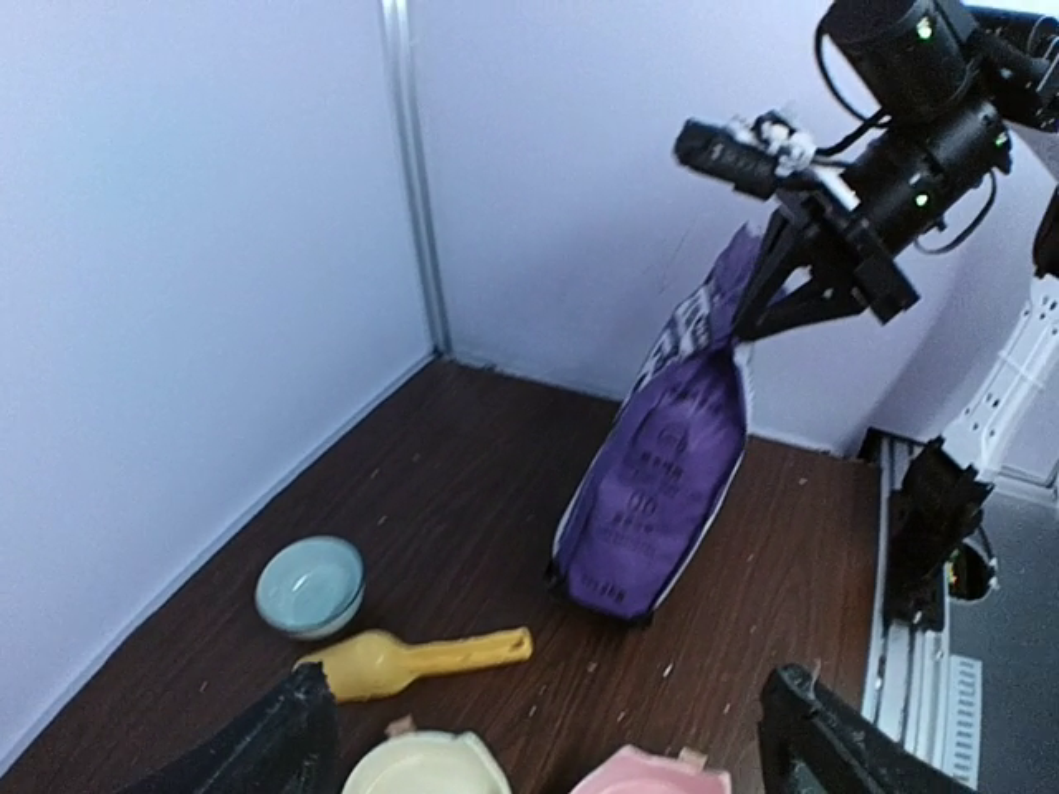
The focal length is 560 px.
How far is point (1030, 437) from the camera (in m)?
0.560
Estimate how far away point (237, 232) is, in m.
0.564
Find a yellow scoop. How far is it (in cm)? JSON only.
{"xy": [369, 665], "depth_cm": 43.6}
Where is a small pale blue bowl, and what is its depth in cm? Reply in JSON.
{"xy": [310, 586], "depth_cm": 50.9}
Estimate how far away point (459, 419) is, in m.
0.776
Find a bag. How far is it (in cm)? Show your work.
Pixel: (649, 497)
Edge pixels: (628, 397), (740, 457)
Span in the image = √((740 - 628)² + (457 - 397)²) = 127 px
True span ≈ 9.2 cm
Distance = focal length · true span / span in the image = 560 · 9.2 / 127 = 40.6 cm
